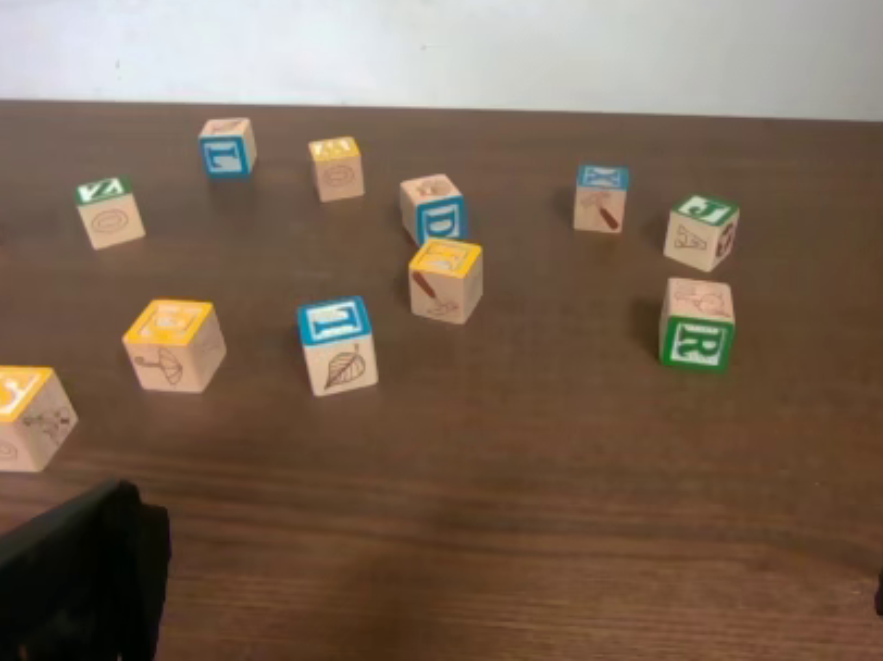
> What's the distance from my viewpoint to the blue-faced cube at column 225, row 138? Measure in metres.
Depth: 0.489 metres.
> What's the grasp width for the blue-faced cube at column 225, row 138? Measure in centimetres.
About 3.7 centimetres across.
